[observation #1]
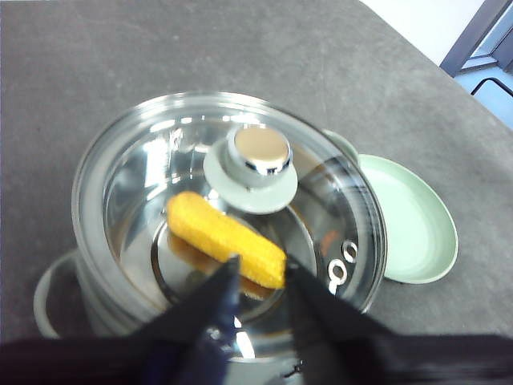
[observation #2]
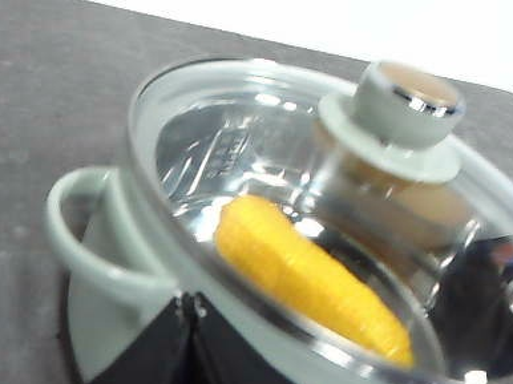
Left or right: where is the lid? Right
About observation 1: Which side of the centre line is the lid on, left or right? Left
